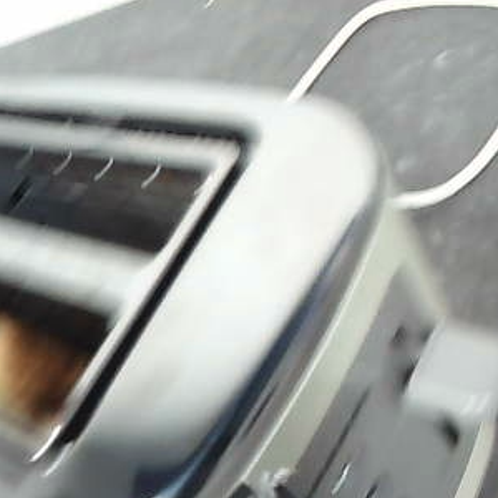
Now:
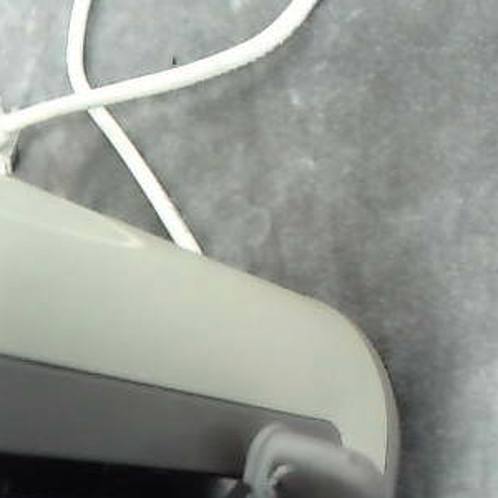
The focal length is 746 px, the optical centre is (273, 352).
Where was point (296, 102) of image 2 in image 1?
[436, 238]
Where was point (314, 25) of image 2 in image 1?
[458, 198]
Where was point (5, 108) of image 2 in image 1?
hidden
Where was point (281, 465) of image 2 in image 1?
moved
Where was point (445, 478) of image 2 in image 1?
out of view
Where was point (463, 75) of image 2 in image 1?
out of view
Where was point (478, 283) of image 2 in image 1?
out of view
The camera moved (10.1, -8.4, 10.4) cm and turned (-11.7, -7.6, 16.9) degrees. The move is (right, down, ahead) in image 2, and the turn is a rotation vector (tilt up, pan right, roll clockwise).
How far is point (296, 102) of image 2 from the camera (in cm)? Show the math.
In image 1: (436, 238)
Lens distortion: small
Corrected for the turn = (436, 238) rotated by (11.7, 7.6, -16.9) degrees = (487, 6)
Disparity in x = 487 - 296 = 191 px
Pixels from centre = 487 - 273 = 214 px
Depth = (focal length * move right - pixels from centre * move ahead) / disparity = (746 * 10.1 - 214 * 10.4) / 191 = (7534.6 - 2225.6) / 191 = 5309 / 191 = 27.8 cm
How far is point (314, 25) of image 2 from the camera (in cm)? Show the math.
In image 1: (458, 198)
Lens distortion: small
Corrected for the turn = (458, 198) rotated by (11.7, 7.6, -16.9) degrees = (501, -48)
Disparity in x = 501 - 314 = 187 px
Pixels from centre = 501 - 273 = 228 px
Depth = (focal length * move right - pixels from centre * move ahead) / disparity = (746 * 10.1 - 228 * 10.4) / 187 = (7534.6 - 2371.2) / 187 = 5163.4 / 187 = 27.6 cm
